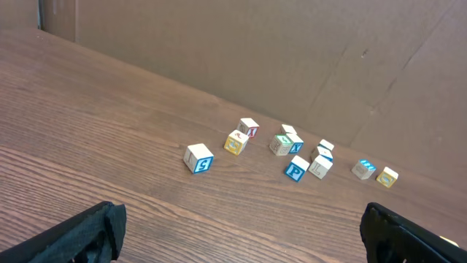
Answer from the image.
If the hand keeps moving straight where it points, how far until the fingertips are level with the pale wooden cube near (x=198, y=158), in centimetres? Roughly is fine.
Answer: 22
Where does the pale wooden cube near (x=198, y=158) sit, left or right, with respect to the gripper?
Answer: left
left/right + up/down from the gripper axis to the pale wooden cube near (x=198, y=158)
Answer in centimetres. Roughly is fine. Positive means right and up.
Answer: (-5, -11)
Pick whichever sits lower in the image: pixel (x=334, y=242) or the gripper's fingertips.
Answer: pixel (x=334, y=242)
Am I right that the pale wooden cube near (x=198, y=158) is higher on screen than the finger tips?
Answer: yes
